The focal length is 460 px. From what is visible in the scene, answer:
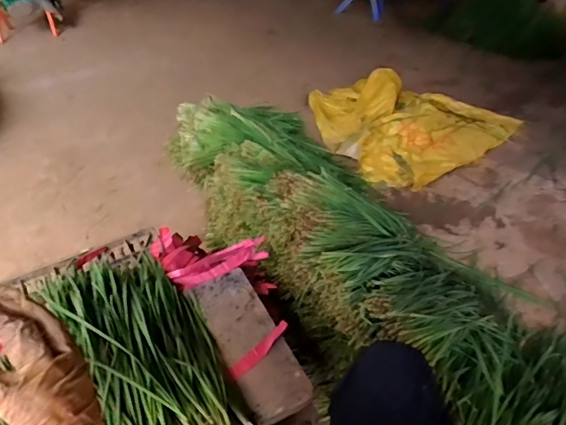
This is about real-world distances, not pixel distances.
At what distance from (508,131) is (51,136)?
170.6cm

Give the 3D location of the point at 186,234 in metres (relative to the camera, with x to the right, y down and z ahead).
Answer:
(-0.263, 0.061, 1.267)

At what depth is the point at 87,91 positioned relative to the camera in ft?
7.11

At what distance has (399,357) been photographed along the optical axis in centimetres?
57.5

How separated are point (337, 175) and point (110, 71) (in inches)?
57.22

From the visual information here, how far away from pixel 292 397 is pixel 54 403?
391 mm

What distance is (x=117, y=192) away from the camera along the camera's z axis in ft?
4.86

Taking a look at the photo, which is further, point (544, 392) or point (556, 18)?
point (556, 18)

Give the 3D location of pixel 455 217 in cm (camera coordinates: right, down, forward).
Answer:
(52.5, 1.4, 139.7)

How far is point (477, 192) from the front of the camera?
56.65 inches

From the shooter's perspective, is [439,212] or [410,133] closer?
[439,212]

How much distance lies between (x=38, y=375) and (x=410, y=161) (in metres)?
1.34

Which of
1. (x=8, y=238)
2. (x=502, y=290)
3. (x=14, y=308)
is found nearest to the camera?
(x=14, y=308)

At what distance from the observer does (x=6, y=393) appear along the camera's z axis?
0.899ft

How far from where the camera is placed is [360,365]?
574 millimetres

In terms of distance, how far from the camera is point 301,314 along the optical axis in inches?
33.72

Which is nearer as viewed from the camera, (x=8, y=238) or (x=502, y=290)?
(x=502, y=290)

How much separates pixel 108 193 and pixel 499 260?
1177 mm

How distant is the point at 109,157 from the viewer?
5.384ft

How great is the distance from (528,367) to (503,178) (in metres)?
0.80

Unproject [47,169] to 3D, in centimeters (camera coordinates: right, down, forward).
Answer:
(-80.3, -14.8, 159.9)

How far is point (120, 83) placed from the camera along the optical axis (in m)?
2.24

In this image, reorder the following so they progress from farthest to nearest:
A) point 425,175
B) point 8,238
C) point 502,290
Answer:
point 425,175, point 8,238, point 502,290
